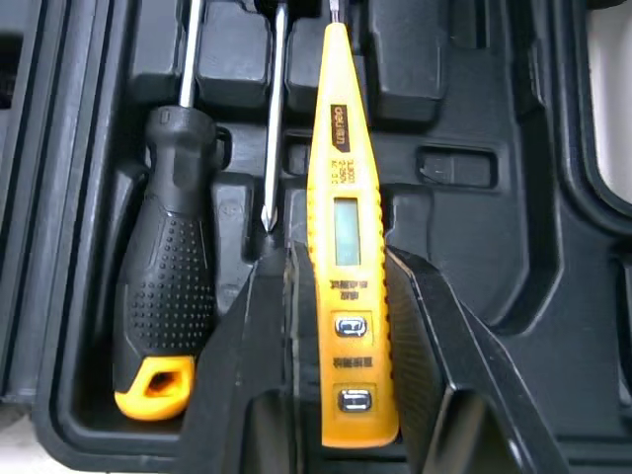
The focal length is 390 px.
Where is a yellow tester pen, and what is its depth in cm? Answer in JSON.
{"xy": [346, 222], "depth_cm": 9.3}
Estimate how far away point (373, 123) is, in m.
0.127
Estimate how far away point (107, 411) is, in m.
0.103
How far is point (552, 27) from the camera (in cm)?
13.2
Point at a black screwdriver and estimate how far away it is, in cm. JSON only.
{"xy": [163, 286], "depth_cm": 10.4}
